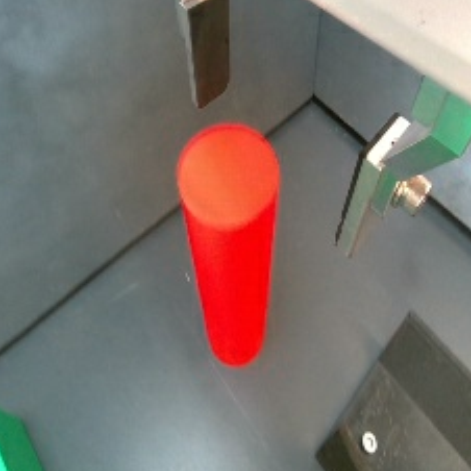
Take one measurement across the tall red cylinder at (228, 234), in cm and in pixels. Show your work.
True size: about 15.0 cm
Endpoints: (228, 124), (228, 363)
Size in the image = 363 - 124 = 239 px
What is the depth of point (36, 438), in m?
0.241
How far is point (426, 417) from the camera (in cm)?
24.5
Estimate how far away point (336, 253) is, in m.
0.318
